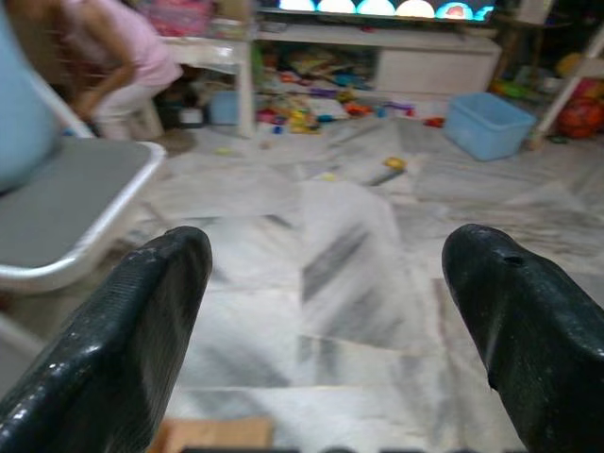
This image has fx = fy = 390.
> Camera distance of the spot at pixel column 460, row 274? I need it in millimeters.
around 94 mm
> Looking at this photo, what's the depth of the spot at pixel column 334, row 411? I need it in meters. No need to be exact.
around 0.81 m
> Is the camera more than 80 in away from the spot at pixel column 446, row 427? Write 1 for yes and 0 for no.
0
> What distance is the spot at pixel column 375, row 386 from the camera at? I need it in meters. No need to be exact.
around 0.85 m
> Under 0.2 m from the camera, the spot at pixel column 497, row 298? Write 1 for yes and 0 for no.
1
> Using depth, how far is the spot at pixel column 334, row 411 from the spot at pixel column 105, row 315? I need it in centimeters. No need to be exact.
around 84 cm
